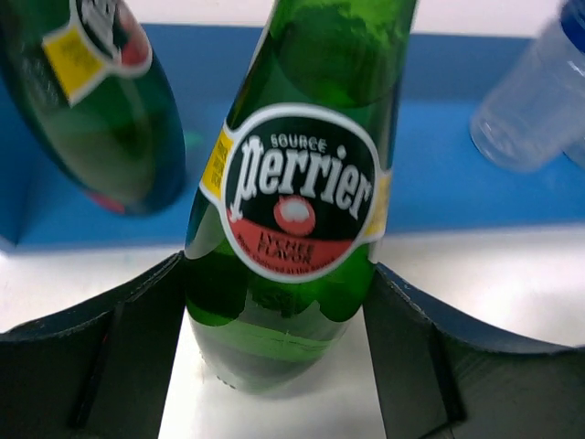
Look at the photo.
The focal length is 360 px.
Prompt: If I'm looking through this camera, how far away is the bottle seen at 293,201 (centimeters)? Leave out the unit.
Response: 9.8

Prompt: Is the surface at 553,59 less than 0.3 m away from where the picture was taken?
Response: Yes

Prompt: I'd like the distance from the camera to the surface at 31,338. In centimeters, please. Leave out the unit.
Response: 6.3

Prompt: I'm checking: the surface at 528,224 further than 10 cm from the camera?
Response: Yes

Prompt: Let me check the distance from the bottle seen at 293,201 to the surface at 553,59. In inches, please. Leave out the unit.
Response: 8.3

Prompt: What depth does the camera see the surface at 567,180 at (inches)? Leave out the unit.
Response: 11.0

